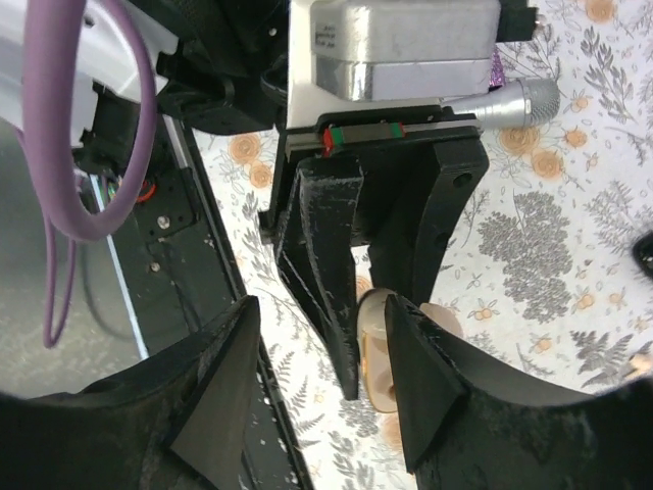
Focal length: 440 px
- the spot at [291, 351] camera distance: 47.9 cm
- depth at the spot at [359, 201]: 19.4 cm
- line length the spot at [341, 361] to the spot at [359, 201]: 7.5 cm
- the spot at [341, 361] or the spot at [230, 242] farther away: the spot at [230, 242]
- the spot at [172, 219] depth (from camera): 52.1 cm
- closer to viewer the spot at [608, 173] vs the spot at [312, 96]: the spot at [312, 96]
- line length the spot at [230, 242] to the spot at [172, 219]: 7.6 cm
